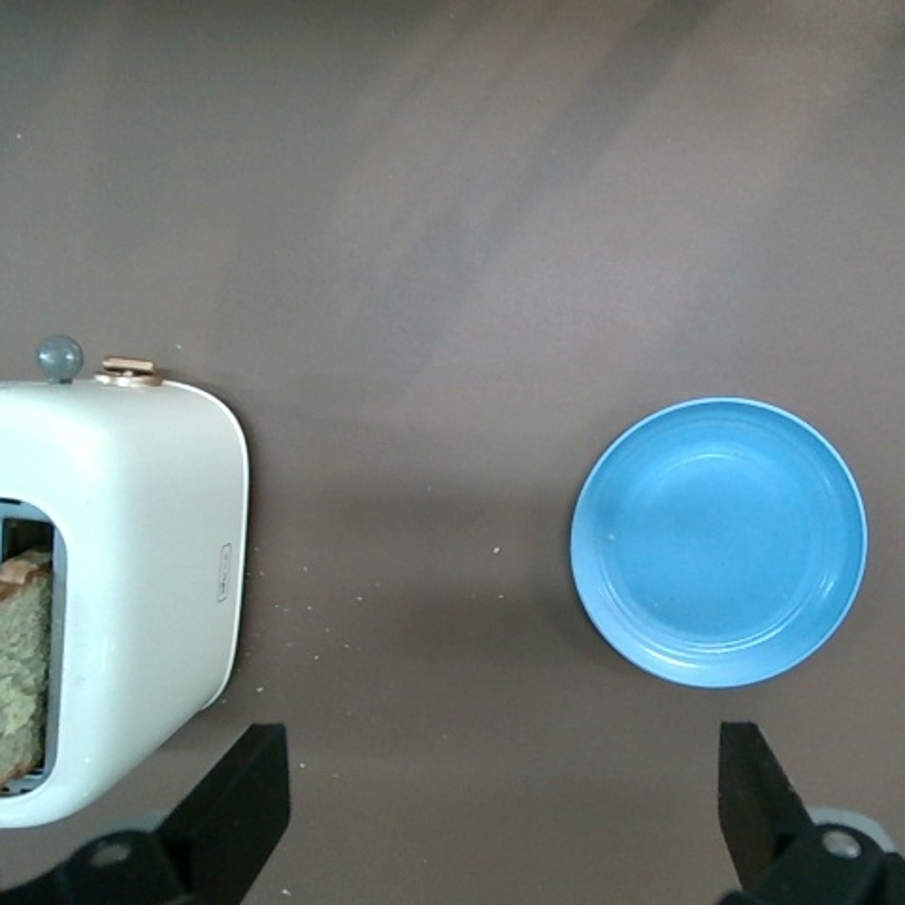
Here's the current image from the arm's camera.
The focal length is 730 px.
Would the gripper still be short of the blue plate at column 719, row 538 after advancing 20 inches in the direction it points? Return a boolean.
False

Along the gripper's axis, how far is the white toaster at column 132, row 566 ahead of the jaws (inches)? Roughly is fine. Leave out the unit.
8

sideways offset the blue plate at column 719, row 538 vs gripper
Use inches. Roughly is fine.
right 5

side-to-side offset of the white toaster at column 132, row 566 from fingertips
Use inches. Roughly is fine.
left 8

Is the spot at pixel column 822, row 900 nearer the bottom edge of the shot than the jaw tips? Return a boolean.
True

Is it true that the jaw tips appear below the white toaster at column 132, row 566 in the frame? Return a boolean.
True

